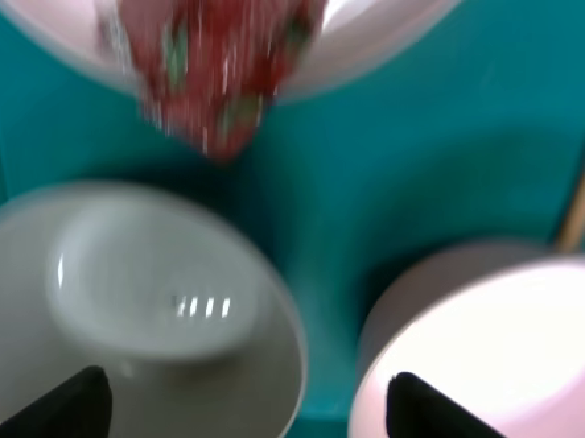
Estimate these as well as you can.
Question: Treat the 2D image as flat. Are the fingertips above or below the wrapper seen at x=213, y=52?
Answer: Below.

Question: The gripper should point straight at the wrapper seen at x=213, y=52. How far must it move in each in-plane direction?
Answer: Left 0.9 centimeters; up 6.7 centimeters.

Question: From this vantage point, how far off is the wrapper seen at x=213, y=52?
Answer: Approx. 11.2 centimeters.

